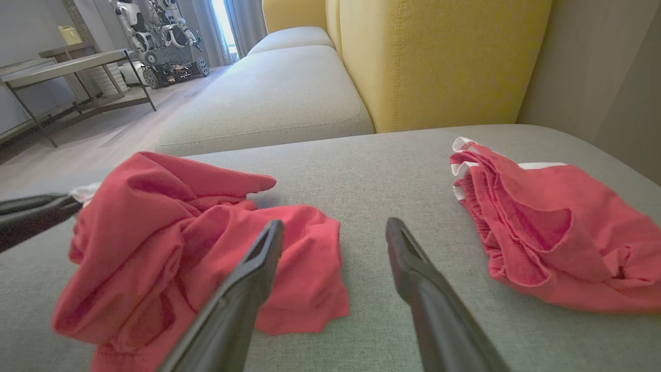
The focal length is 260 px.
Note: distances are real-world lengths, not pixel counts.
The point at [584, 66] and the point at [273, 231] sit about 0.589 meters from each other.
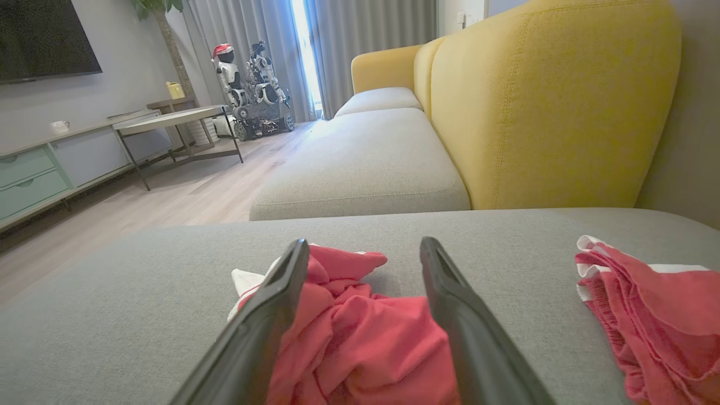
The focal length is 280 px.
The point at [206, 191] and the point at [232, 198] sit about 0.309 meters from each other.
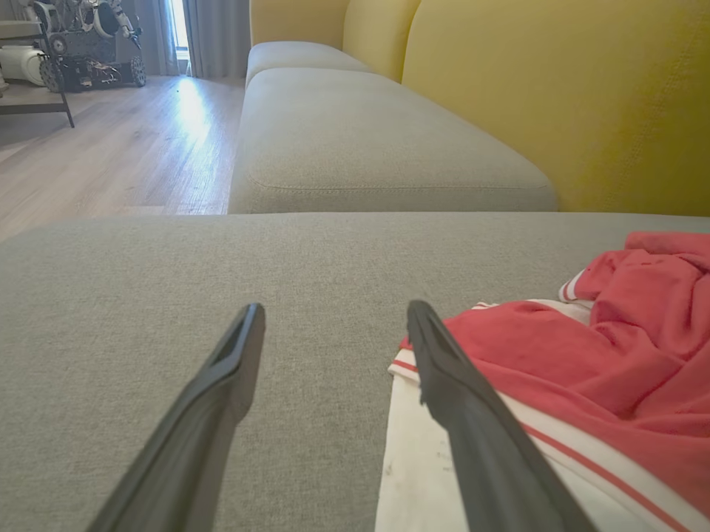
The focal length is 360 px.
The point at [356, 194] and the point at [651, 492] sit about 0.470 meters from each other.
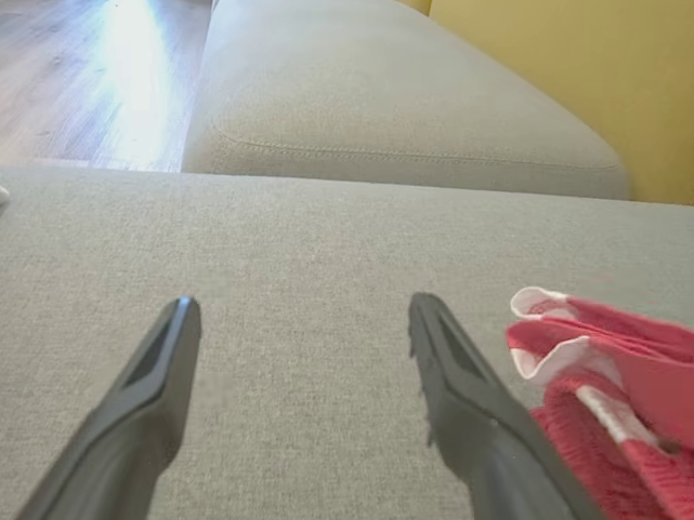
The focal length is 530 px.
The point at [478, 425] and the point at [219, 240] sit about 0.273 meters from each other.
